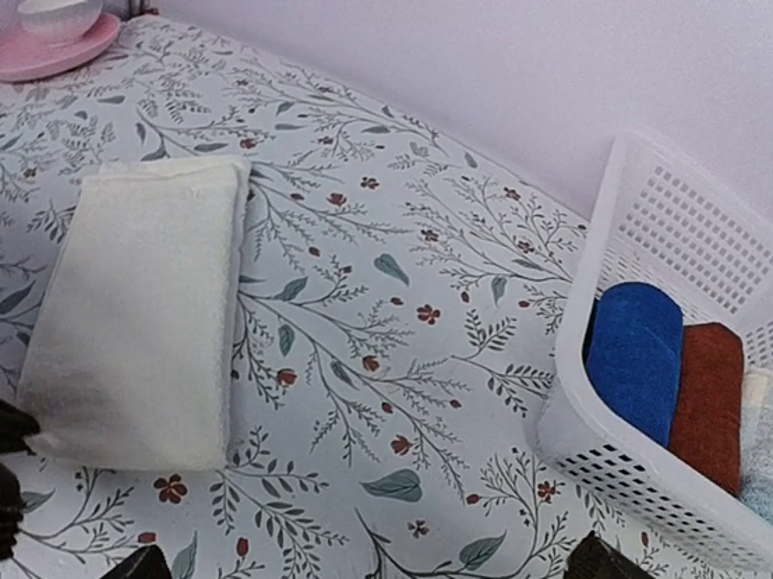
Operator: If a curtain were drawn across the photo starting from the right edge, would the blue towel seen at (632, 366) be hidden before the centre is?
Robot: yes
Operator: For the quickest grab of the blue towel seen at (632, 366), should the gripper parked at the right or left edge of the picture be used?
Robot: right
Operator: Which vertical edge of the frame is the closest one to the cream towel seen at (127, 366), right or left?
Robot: left
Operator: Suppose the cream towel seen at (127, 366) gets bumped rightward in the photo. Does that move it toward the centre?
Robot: yes
